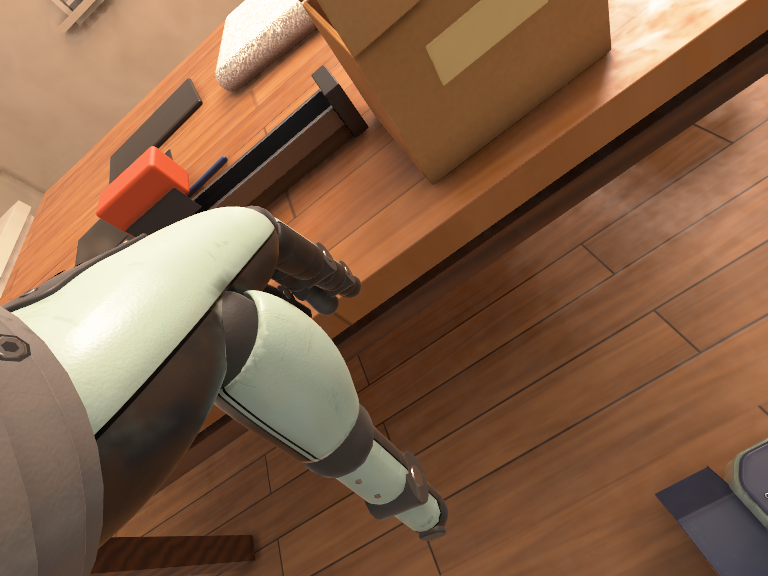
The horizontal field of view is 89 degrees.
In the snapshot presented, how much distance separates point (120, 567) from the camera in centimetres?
86.4

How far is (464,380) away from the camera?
1091mm

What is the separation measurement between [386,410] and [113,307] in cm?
116.5

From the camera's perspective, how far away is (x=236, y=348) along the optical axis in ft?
0.273

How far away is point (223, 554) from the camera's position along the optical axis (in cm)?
108.4

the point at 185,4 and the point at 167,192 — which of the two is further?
the point at 185,4

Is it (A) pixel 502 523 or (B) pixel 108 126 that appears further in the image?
(B) pixel 108 126

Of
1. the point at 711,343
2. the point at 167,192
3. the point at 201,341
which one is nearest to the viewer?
the point at 201,341

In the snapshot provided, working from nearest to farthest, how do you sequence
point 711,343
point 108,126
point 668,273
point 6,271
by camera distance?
point 711,343, point 668,273, point 6,271, point 108,126

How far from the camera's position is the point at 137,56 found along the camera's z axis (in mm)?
2969

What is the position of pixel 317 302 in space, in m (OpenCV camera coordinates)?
(-0.037, 0.008, 0.215)

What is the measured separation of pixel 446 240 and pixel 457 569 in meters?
0.845

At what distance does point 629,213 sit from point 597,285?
233 mm

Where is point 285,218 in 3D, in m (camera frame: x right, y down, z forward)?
(-0.139, -0.098, 0.553)

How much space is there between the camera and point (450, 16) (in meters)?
0.319

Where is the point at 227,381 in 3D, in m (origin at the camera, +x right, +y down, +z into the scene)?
(-0.034, 0.020, 0.086)

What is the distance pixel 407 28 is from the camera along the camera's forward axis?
1.030ft

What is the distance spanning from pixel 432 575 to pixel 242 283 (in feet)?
3.502

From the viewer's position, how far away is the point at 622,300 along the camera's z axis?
98.0 centimetres

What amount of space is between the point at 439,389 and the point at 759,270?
79.0cm

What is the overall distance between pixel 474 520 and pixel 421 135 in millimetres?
897

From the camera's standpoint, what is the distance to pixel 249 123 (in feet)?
2.564
